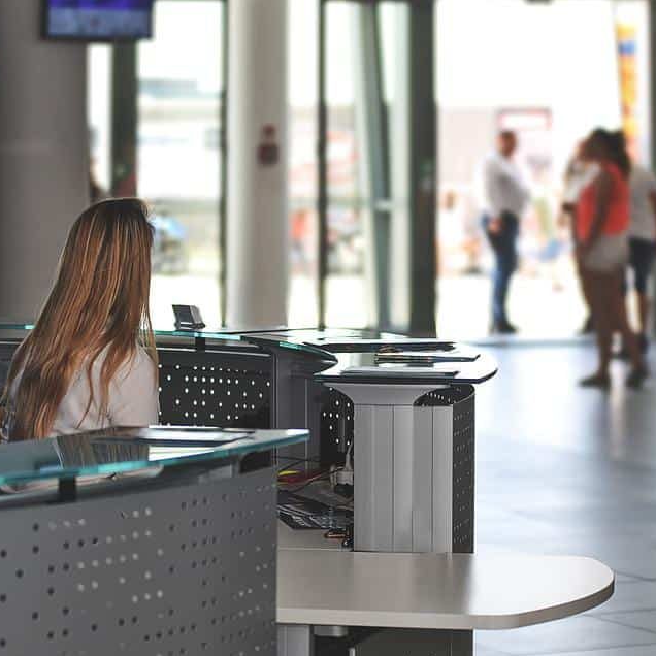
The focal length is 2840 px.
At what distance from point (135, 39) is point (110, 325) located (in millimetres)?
7766

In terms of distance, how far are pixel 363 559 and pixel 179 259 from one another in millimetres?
19516

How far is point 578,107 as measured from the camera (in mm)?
28741

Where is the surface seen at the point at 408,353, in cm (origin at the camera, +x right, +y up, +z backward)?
(20, -6, -707)

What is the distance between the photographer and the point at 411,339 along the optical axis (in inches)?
306

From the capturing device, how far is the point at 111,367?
6.26 meters

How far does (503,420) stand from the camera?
55.1 ft

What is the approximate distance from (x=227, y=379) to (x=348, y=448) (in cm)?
131

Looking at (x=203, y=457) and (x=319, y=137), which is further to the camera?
(x=319, y=137)

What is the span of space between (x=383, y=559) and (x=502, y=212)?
20216mm

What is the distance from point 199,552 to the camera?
4.82 m

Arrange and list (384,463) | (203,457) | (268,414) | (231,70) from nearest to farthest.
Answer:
1. (203,457)
2. (384,463)
3. (268,414)
4. (231,70)

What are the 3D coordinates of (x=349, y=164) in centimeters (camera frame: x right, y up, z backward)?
(19, 149, -2582)

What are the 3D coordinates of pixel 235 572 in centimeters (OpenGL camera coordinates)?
(-16, -42, -489)

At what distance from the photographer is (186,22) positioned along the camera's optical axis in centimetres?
2505

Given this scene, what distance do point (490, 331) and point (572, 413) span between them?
8.97 meters

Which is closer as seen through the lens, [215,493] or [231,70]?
[215,493]

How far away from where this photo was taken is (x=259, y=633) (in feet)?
16.3

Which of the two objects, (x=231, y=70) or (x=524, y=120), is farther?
(x=524, y=120)

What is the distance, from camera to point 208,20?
81.9 ft

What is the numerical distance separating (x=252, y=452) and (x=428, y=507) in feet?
3.58

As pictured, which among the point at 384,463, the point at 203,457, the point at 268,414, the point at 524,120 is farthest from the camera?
the point at 524,120

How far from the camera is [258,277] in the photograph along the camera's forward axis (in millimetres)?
24189
